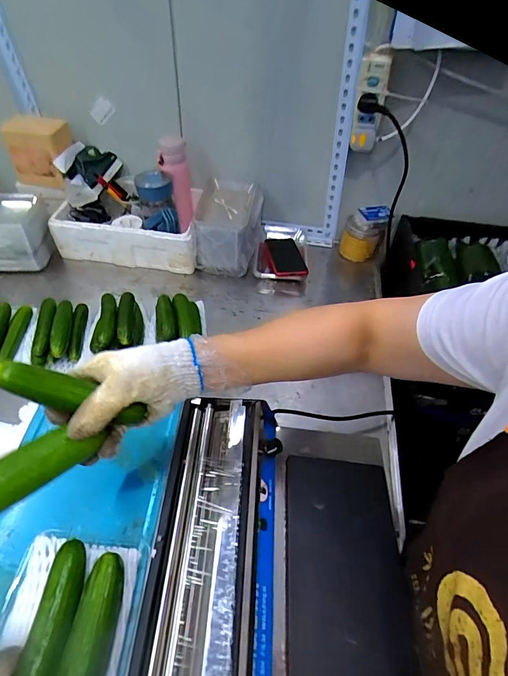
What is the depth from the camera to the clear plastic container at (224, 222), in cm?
94.2
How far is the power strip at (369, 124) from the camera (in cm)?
75.1
